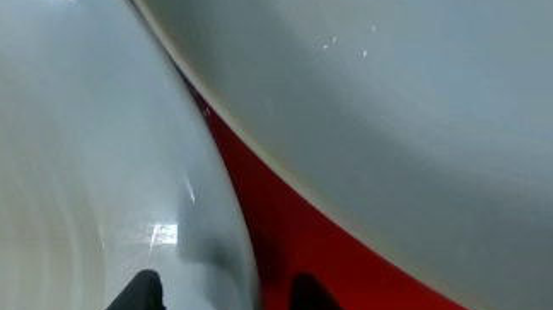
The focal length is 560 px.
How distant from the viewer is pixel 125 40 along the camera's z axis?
91 millimetres

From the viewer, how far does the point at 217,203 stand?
0.100 meters

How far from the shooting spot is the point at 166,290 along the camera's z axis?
4.41 inches

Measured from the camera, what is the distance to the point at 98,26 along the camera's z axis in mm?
91

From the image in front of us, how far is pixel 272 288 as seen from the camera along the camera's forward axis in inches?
4.35

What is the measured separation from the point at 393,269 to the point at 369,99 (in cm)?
3.3

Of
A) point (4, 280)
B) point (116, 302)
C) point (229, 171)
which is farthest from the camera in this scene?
point (4, 280)

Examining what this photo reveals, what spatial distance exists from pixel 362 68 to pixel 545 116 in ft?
0.092

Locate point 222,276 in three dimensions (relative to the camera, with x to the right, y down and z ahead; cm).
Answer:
(-1.0, 2.3, 10.6)

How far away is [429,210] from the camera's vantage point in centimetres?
9.4

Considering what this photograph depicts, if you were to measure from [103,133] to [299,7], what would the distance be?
4.2cm

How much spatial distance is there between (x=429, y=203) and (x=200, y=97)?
42 mm

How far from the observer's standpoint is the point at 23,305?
4.80 inches

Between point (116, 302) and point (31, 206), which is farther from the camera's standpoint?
point (31, 206)

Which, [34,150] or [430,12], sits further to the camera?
[34,150]

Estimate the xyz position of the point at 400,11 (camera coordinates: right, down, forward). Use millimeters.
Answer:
(19, -22, 85)

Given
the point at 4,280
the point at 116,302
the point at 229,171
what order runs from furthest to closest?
1. the point at 4,280
2. the point at 229,171
3. the point at 116,302

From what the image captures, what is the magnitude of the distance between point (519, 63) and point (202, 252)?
0.063 metres

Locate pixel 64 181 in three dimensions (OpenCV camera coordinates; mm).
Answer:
(-42, 5, 106)

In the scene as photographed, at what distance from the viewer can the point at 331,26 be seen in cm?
8.7

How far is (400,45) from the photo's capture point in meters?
0.087

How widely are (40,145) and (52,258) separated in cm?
2.6

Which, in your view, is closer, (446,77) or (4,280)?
(446,77)
